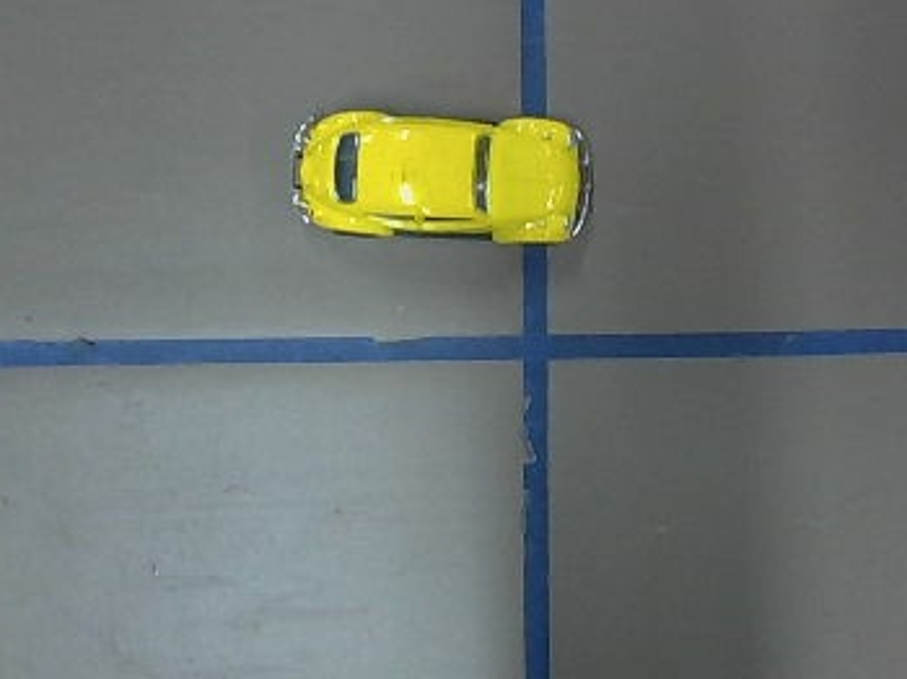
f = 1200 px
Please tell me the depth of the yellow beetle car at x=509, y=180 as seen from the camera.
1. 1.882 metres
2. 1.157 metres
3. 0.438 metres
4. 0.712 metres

3

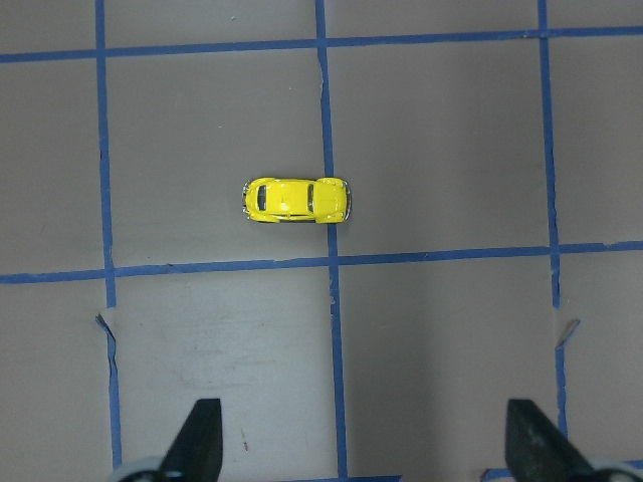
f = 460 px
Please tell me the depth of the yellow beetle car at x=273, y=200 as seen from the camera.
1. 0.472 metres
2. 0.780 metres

1

